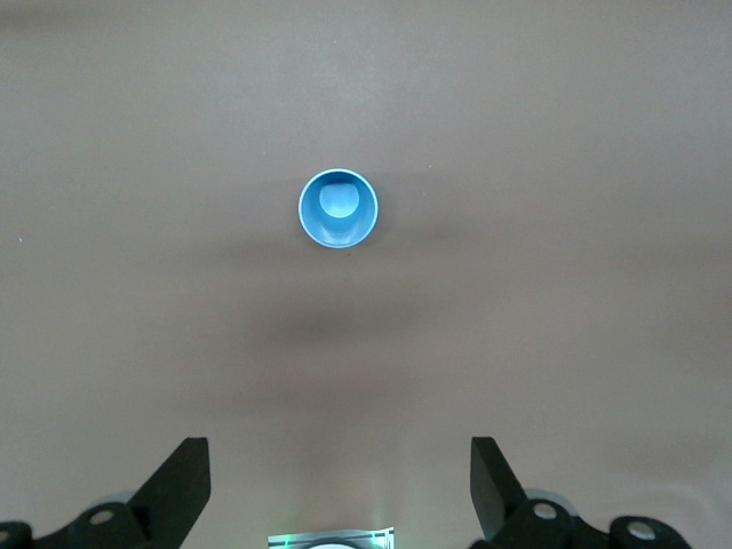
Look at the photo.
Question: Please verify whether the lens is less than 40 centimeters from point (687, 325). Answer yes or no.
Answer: no

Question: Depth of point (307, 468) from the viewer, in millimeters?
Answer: Looks like 638 millimeters.

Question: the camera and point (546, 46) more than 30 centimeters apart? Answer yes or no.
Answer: yes

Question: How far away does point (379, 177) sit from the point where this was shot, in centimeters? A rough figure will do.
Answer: It's 53 centimeters away.

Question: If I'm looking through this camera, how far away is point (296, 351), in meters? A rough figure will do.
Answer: 0.59 meters or so.

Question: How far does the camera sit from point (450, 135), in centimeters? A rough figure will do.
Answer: 52 centimeters, roughly.

